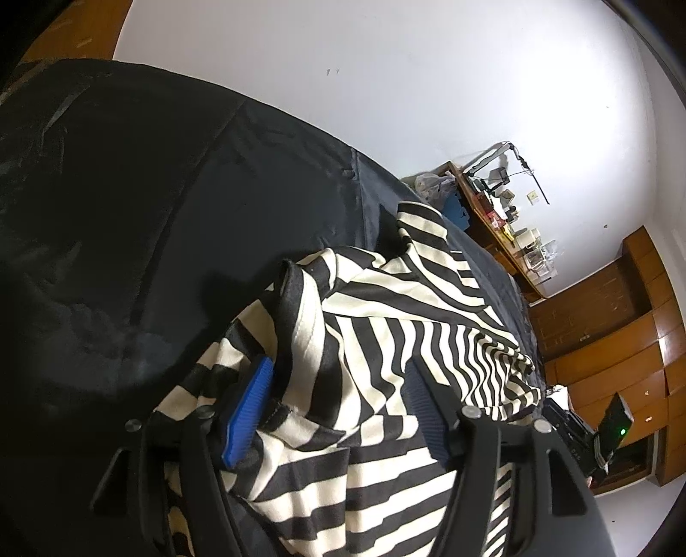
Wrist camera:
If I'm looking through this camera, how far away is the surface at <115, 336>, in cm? Roughly 9.3 cm from the viewpoint.
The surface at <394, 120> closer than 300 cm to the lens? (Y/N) Y
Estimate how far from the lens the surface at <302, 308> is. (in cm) About 11.5 cm.
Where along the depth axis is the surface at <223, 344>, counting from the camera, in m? Approximately 0.109 m.
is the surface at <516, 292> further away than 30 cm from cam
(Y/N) Y
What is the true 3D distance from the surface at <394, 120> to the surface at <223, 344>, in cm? The distance is about 156.0 cm.
